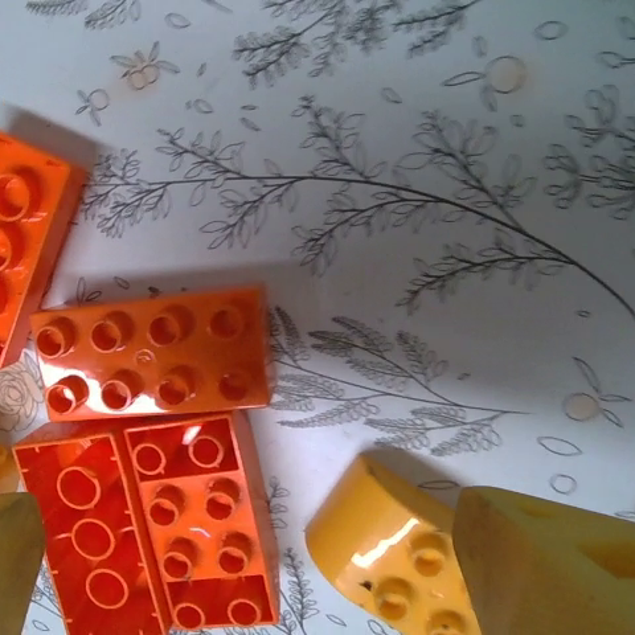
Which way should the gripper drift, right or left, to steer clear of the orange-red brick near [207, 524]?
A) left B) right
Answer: B) right
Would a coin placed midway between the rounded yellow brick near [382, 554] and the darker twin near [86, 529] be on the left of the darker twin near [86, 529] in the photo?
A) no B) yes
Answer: A) no
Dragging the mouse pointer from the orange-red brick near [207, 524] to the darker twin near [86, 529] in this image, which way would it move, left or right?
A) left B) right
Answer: A) left
